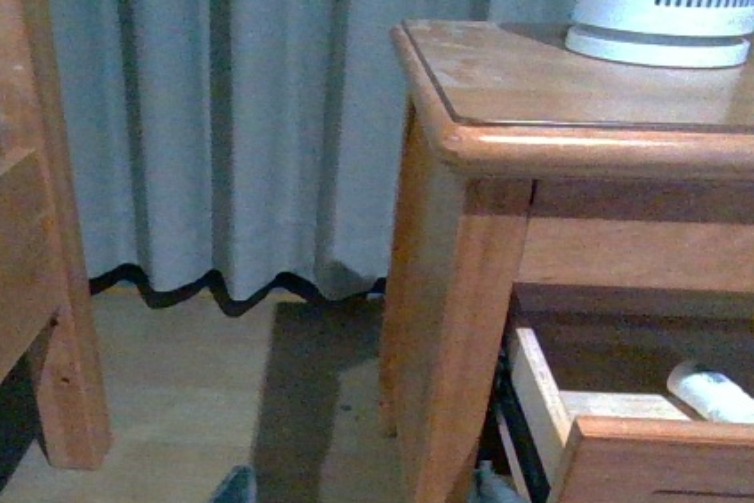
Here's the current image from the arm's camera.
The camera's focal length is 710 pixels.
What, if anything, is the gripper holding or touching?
No gripper is clearly visible, and nothing is seen being held.

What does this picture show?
It shows a wooden nightstand with its lower drawer pulled open, standing in front of a grey-blue curtain.

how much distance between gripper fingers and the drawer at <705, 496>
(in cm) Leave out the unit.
28.0

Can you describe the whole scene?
A wooden nightstand stands on the right with a round white object on top and an open drawer containing a white cylindrical item. On the left is part of another piece of wooden furniture, and a grey-blue curtain with a dark shadow along its bottom edge hangs behind. The floor between them is a light colour, with a shadow across it.

